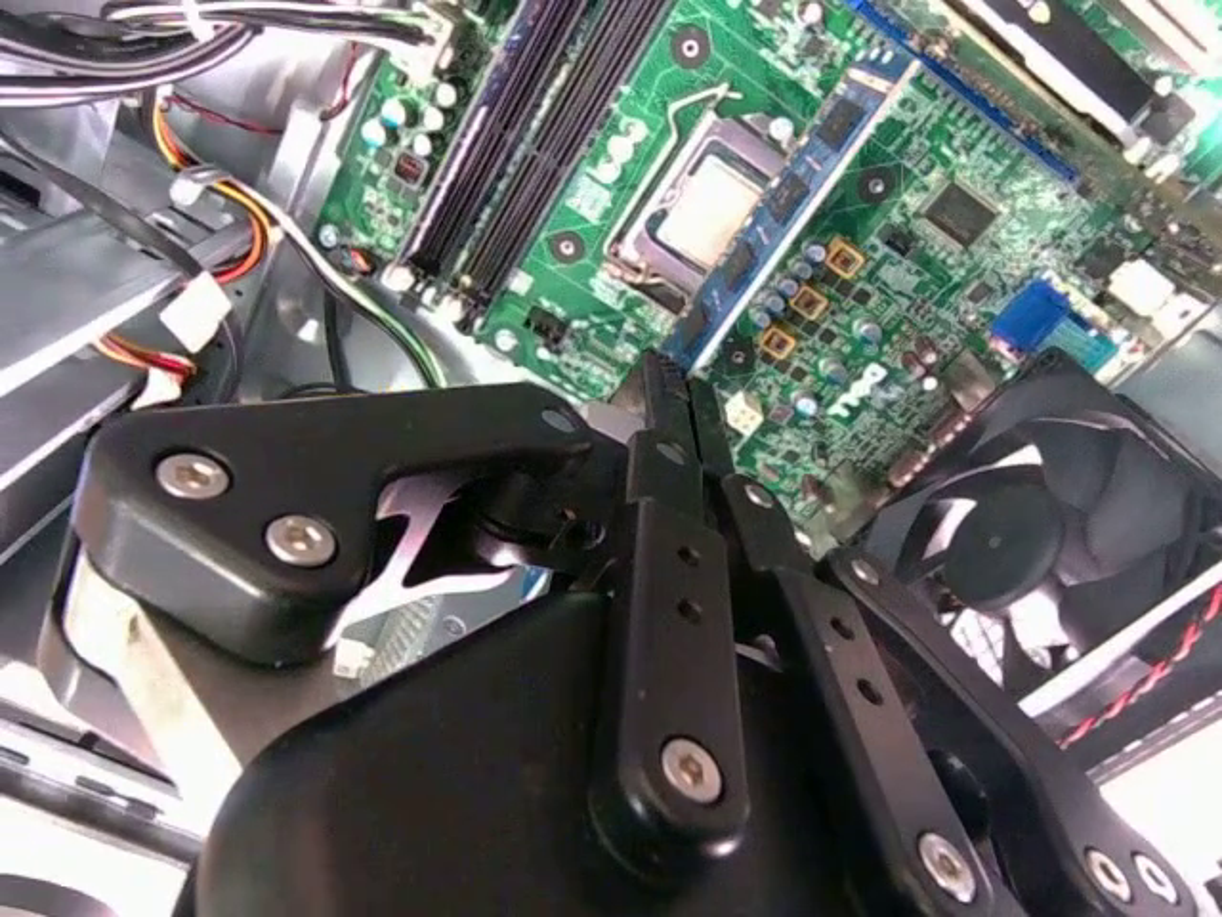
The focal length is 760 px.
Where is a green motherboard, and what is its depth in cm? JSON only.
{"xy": [982, 211], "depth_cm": 25.1}
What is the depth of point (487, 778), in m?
0.064
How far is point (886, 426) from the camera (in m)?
0.297
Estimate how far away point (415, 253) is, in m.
0.255
